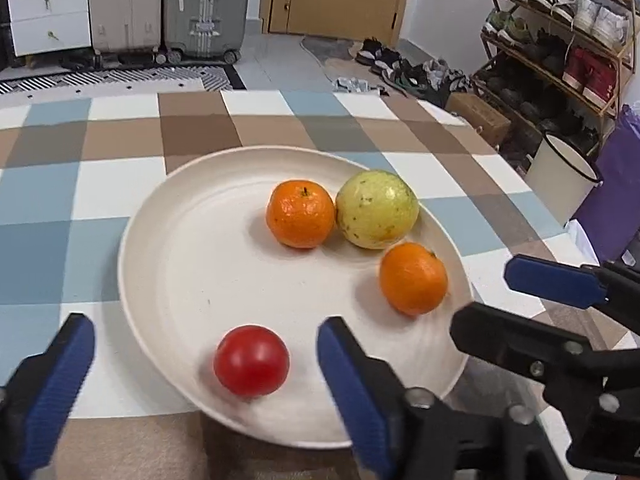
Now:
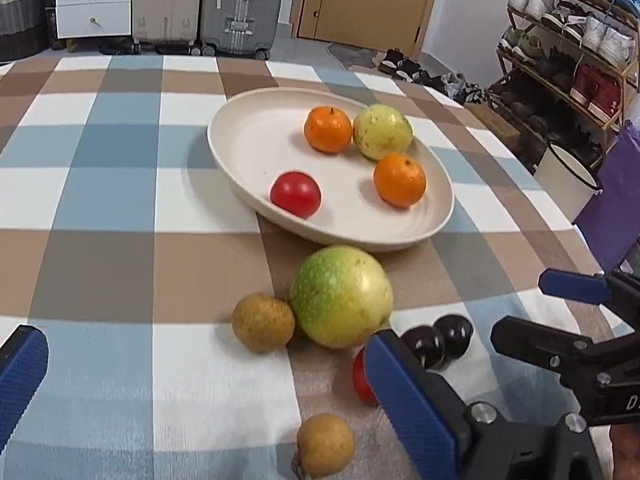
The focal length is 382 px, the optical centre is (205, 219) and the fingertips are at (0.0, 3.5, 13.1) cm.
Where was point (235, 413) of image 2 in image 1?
out of view
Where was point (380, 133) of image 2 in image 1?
[375, 222]
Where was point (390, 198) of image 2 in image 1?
[401, 306]
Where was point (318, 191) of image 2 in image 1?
[283, 352]
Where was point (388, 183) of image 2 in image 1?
[398, 287]
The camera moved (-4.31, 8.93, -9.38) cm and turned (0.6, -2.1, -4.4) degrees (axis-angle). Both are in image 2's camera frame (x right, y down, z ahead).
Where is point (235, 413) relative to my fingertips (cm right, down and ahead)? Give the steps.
Same point in image 1: out of view, so can't triangulate
Estimated depth ≈ 17.5 cm
Right of the camera ≈ 1.5 cm
Down from the camera ≈ 9.8 cm
Offset = (right, down, depth) - fingertips = (1.5, 9.8, 17.5) - (0.0, 3.5, 13.1) = (1.5, 6.3, 4.4) cm
Between the fingers? no
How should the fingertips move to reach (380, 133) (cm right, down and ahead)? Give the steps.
Same point in image 1: (375, 222)
Lens distortion: too large to triangulate
Estimated depth ≈ 31.6 cm
Right of the camera ≈ 16.0 cm
Down from the camera ≈ -7.8 cm
Offset = (right, down, depth) - fingertips = (16.0, -7.8, 31.6) - (0.0, 3.5, 13.1) = (16.0, -11.3, 18.5) cm
Between the fingers? no
